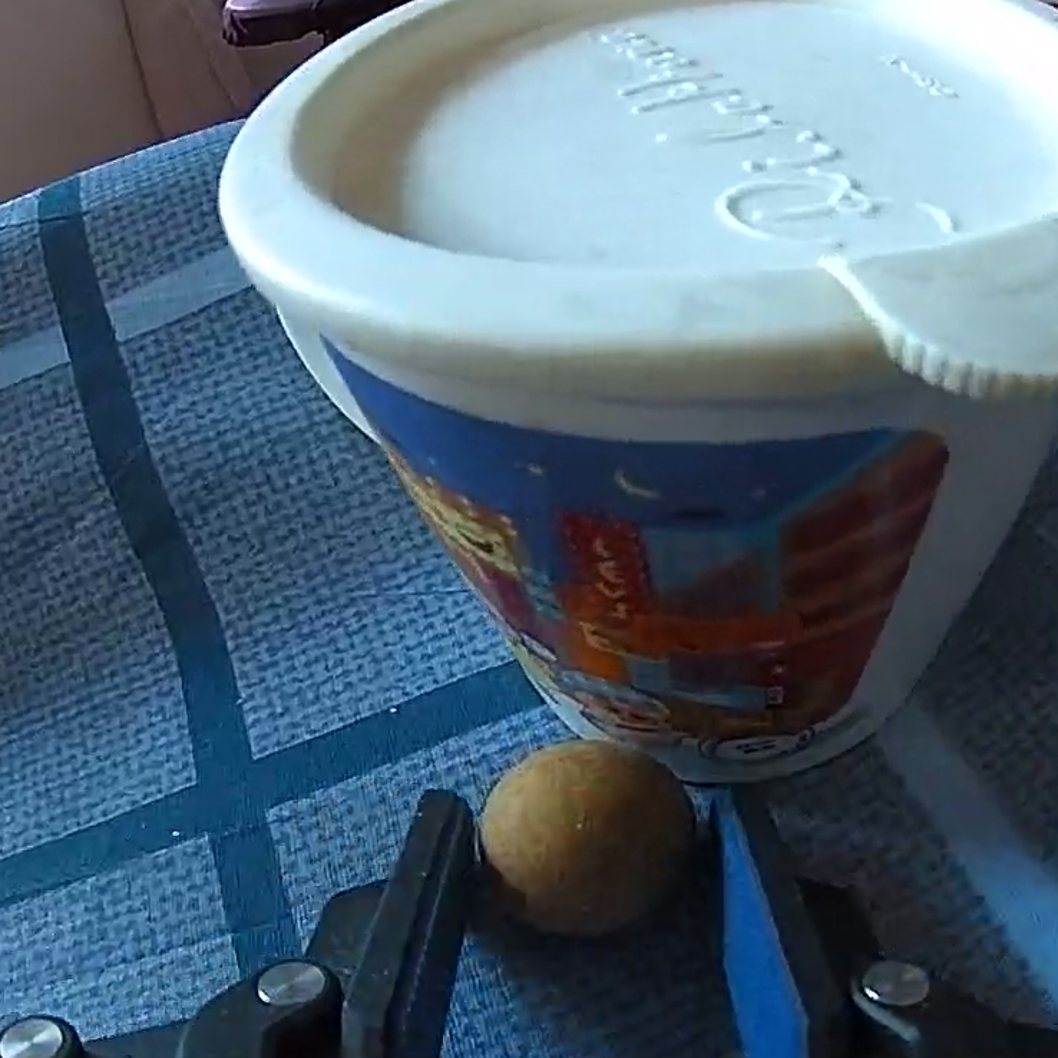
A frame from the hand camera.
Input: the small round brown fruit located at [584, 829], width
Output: 2.7 centimeters
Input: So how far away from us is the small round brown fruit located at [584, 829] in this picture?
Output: 10.6 centimeters
